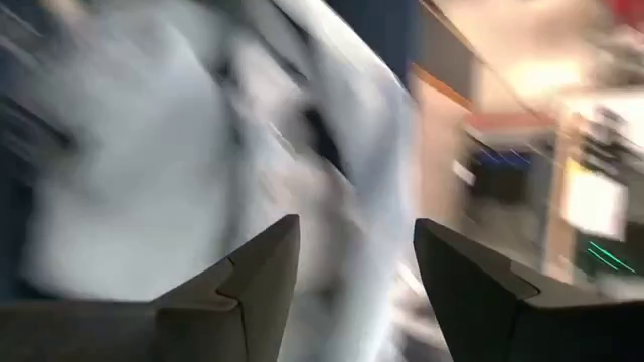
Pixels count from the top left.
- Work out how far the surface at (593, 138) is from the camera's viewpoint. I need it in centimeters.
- 192.8 centimeters
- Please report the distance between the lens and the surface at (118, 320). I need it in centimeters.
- 3.5 centimeters
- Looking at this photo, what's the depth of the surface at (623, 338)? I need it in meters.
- 0.037 meters
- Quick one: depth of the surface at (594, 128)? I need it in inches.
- 76.8 inches
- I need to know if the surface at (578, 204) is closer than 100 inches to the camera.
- yep
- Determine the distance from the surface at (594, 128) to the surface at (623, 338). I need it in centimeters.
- 251.9 centimeters
